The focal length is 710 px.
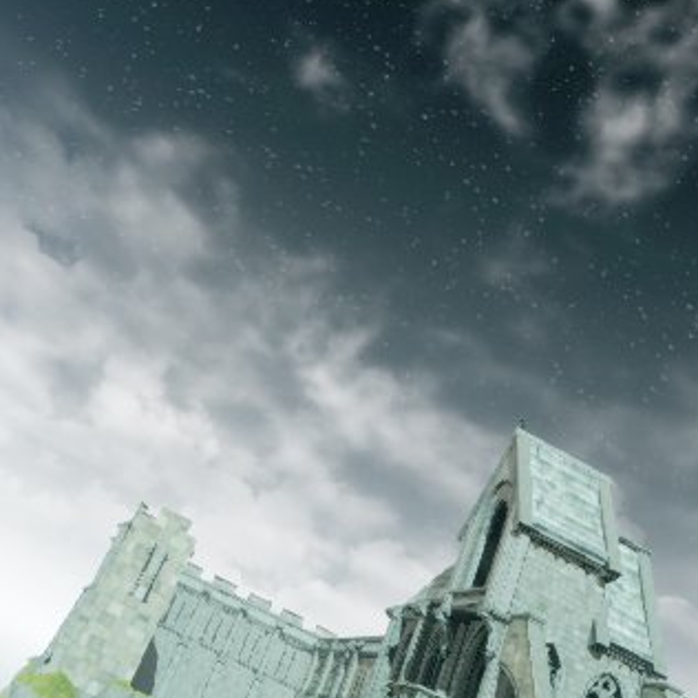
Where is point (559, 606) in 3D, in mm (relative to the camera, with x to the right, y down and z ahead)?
(9125, 11492, 31132)

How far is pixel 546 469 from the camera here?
35.1 metres

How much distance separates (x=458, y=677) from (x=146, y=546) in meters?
25.2

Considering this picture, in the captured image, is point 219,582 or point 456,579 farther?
point 219,582

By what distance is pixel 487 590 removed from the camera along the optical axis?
30465 mm

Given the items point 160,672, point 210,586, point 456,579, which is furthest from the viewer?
point 210,586

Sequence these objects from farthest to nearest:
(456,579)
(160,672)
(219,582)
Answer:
(219,582) > (160,672) > (456,579)

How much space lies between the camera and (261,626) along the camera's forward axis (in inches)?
2377

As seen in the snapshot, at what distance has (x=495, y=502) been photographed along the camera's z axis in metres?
34.7

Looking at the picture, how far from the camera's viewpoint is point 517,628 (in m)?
29.0

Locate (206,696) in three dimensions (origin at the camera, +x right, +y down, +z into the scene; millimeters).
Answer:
(-12179, 29687, 55597)

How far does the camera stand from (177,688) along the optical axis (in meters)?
55.4

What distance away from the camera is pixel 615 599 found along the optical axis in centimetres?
3316

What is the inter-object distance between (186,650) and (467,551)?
34266 mm

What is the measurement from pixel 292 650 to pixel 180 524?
66.2ft

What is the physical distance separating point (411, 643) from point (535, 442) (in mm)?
12020

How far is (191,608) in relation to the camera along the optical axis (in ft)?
193

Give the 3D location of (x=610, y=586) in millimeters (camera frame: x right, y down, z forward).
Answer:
(12116, 11379, 33703)

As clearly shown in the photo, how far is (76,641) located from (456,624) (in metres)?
25.8

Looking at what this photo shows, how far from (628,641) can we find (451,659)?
7.67 m

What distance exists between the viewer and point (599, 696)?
99.2 ft

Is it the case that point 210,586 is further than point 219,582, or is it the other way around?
point 219,582
